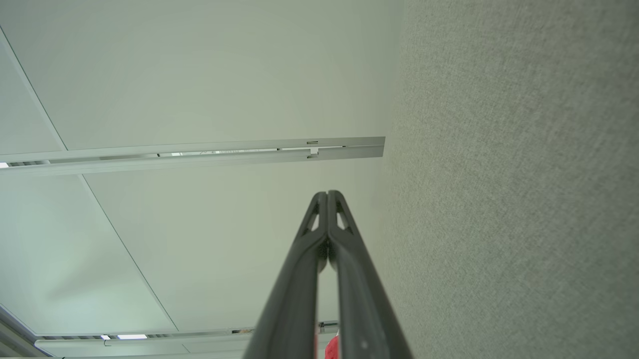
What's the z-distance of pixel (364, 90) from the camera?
Roughly 70.2 centimetres.
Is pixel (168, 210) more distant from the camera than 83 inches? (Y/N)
N.
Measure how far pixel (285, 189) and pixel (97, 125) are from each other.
Roughly 60.3 centimetres.
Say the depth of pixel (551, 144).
Roughly 12.6 centimetres.
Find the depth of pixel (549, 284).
Roughly 13.0 centimetres.
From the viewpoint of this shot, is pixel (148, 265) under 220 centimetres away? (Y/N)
Y.
